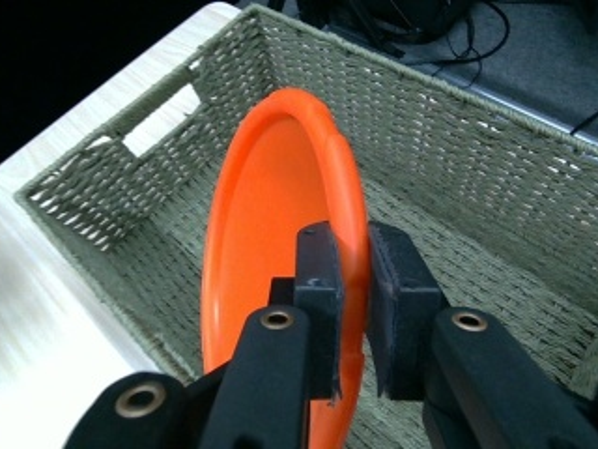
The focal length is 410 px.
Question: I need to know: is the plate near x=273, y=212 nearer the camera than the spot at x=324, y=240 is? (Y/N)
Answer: N

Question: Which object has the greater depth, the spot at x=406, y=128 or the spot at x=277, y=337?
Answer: spot at x=406, y=128

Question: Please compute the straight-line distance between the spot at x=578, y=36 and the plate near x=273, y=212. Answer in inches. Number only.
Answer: 68.0

